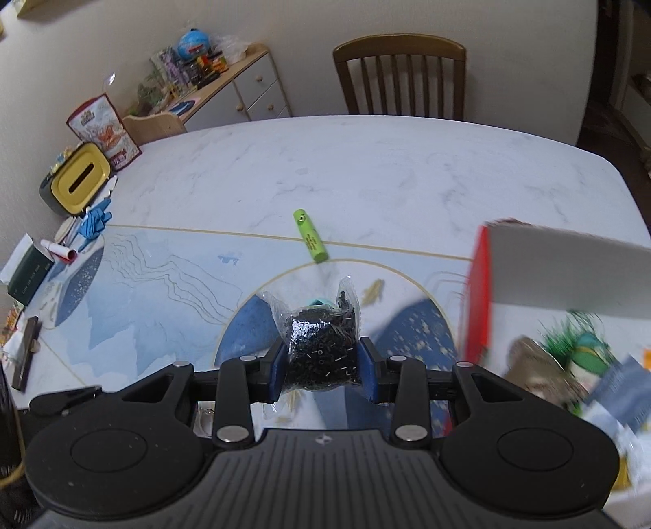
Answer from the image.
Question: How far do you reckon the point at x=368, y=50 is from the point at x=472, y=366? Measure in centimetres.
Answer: 106.6 cm

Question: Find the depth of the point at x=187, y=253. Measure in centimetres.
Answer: 41.3 cm

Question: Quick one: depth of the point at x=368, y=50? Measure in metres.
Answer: 0.814 m

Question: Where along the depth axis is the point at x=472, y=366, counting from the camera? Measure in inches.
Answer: 3.4 in

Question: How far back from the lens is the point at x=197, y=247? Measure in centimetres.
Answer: 41.5 cm

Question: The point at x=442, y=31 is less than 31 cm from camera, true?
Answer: no

